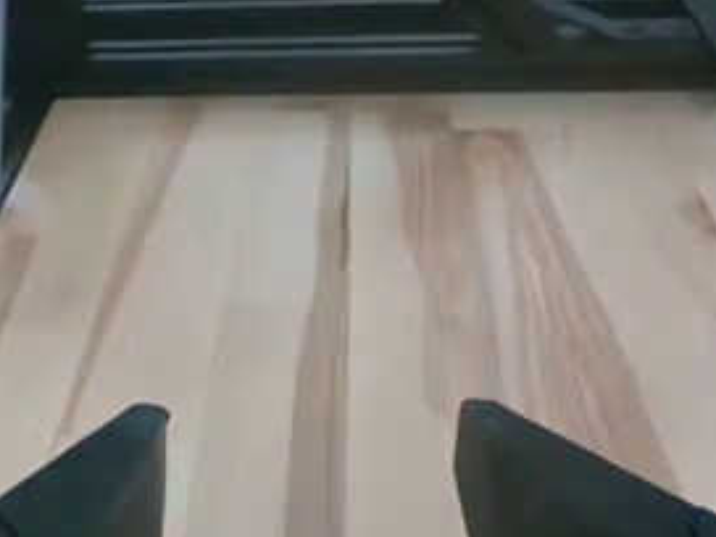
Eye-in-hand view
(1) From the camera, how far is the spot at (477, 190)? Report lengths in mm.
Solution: ~347 mm
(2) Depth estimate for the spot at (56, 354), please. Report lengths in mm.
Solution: ~272 mm
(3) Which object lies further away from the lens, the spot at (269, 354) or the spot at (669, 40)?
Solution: the spot at (669, 40)
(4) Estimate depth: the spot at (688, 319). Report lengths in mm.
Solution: ~294 mm
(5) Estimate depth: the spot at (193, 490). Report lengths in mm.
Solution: ~235 mm
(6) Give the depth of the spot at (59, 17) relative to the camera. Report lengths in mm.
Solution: ~379 mm
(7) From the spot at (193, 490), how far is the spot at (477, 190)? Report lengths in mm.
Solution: ~172 mm
